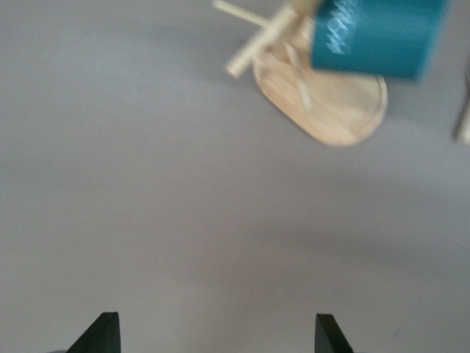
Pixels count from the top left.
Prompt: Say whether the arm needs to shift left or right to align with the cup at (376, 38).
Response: Right

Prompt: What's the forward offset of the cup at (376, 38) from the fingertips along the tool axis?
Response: 5 inches

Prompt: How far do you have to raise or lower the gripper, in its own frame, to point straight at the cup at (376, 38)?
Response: Up 8 inches

